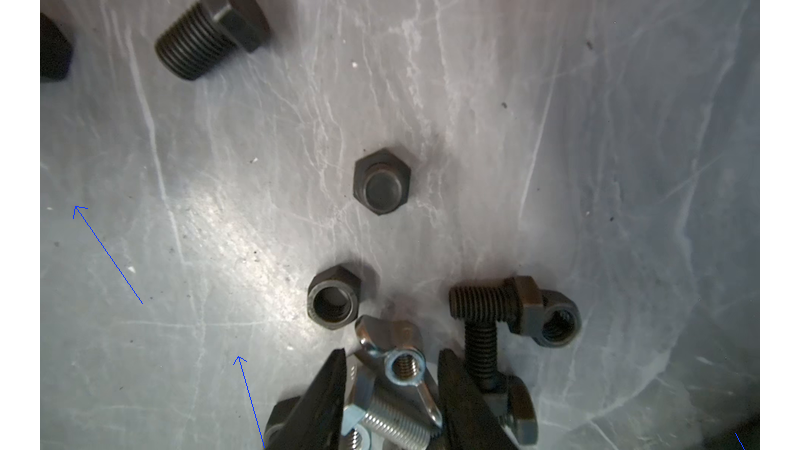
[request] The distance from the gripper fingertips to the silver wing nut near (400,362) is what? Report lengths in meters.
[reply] approx. 0.014 metres
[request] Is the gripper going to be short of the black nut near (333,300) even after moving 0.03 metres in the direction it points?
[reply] no
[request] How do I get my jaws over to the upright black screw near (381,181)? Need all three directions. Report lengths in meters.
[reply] 0.002 metres to the left, 0.064 metres up, 0.007 metres forward
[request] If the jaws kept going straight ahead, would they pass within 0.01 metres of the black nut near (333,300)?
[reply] no
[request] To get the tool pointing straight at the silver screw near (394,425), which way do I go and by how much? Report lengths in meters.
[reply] 0.002 metres to the right, 0.036 metres down
